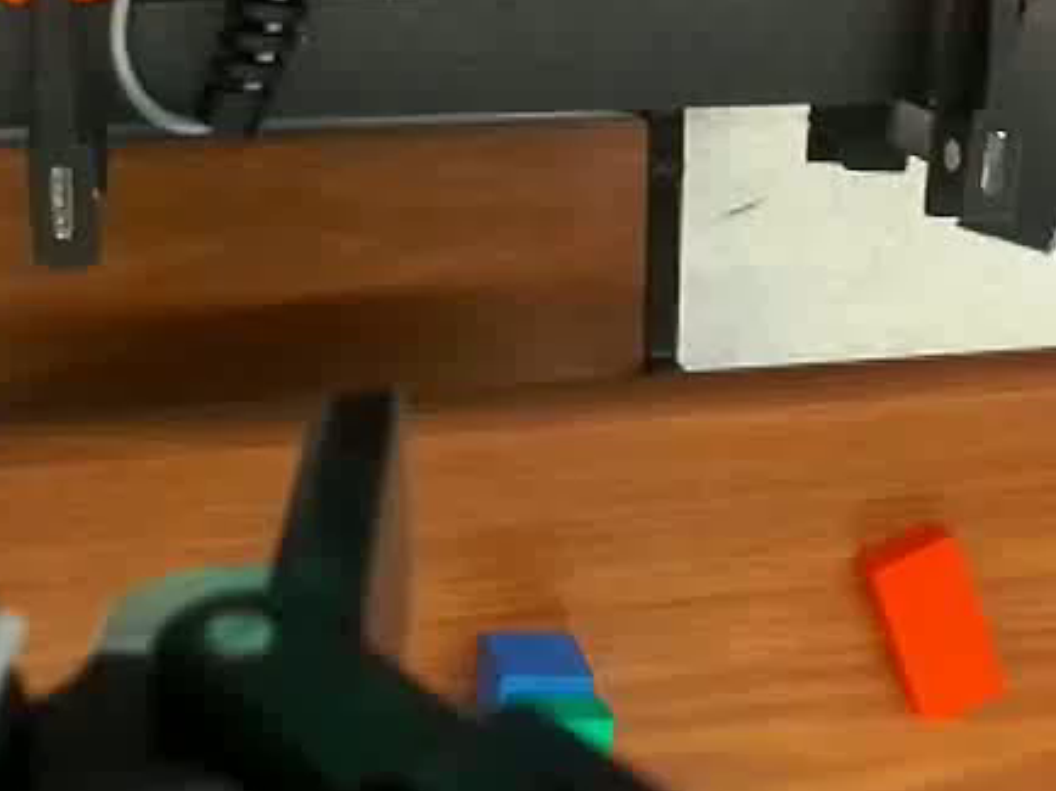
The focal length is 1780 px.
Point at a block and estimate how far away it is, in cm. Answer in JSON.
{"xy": [913, 570], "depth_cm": 57.4}
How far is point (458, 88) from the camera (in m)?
0.523
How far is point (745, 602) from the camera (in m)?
0.577
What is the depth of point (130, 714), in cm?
11.2
